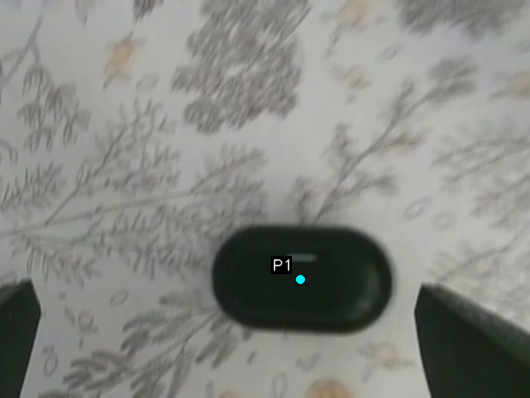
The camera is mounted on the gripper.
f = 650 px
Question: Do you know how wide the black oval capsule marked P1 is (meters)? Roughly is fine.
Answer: 0.04

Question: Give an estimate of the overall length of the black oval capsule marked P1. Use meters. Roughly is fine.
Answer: 0.07

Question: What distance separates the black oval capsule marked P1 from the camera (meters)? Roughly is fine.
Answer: 0.23

